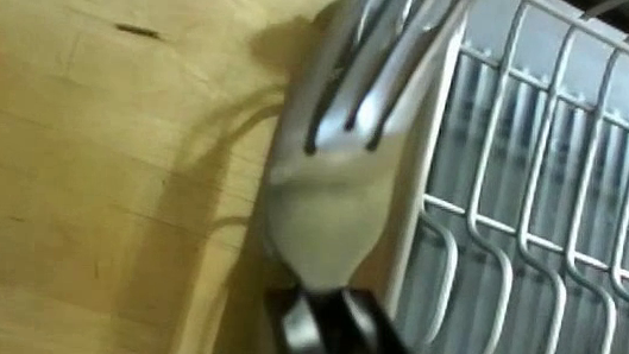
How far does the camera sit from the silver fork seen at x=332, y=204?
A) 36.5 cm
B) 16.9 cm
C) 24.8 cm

B

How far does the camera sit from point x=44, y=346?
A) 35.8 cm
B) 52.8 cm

A

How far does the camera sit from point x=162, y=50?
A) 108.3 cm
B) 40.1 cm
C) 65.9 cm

B

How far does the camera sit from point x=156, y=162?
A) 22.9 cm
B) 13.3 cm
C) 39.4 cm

C

